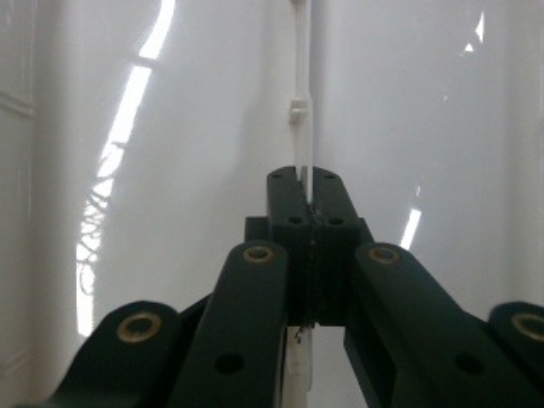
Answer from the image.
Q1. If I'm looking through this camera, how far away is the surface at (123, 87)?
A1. Looks like 6.8 inches.

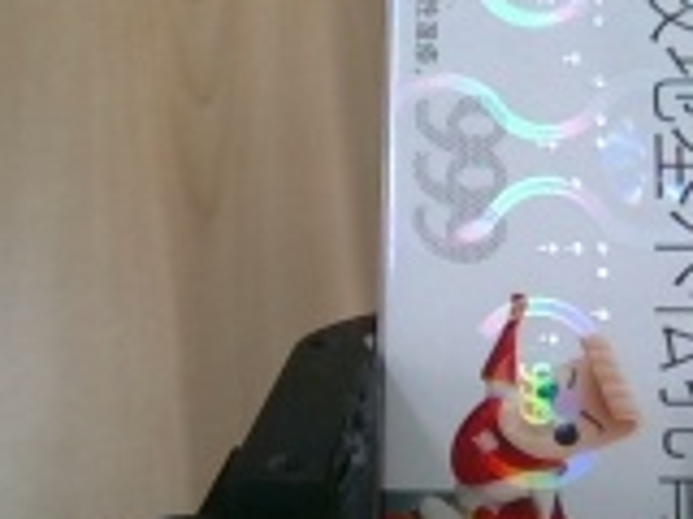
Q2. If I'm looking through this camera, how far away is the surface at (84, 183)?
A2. Looks like 11.9 inches.

